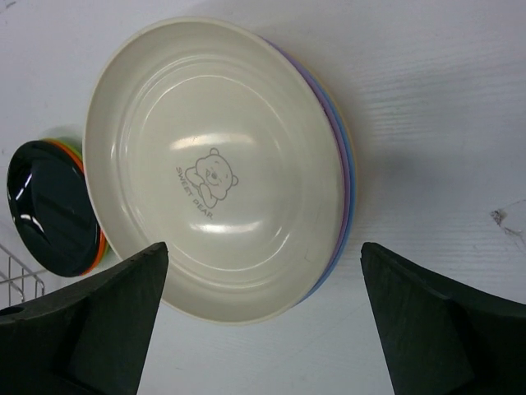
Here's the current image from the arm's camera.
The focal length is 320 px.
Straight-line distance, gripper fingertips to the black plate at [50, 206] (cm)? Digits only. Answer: 32.2
